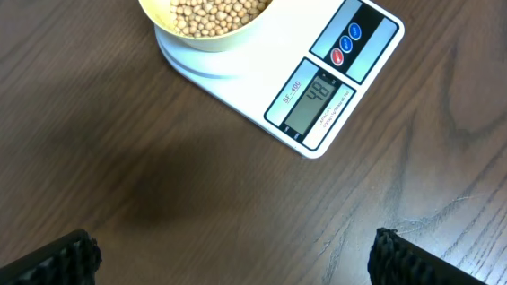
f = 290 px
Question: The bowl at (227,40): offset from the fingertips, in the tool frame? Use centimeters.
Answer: left 0.6 centimeters, up 4.8 centimeters, forward 16.2 centimeters

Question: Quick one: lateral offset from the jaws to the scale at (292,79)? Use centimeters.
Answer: right 5.1 centimeters

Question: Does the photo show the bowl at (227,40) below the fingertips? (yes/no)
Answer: no

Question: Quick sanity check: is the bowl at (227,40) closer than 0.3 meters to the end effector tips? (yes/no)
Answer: yes

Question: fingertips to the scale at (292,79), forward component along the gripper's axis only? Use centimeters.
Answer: roughly 18.8 centimeters

